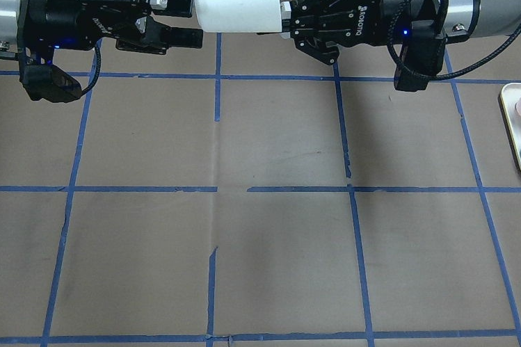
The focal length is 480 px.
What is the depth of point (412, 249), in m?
0.815
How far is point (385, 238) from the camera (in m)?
0.825
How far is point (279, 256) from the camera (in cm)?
80.0
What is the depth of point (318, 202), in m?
0.848
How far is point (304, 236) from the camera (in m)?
0.817
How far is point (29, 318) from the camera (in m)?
0.736
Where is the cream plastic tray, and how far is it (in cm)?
(518, 128), 93.8 cm
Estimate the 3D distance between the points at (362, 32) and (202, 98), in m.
0.457
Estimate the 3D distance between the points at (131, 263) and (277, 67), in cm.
46.8
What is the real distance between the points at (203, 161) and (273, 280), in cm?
24.0
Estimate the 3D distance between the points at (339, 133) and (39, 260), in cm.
55.9
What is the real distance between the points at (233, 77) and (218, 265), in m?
0.369
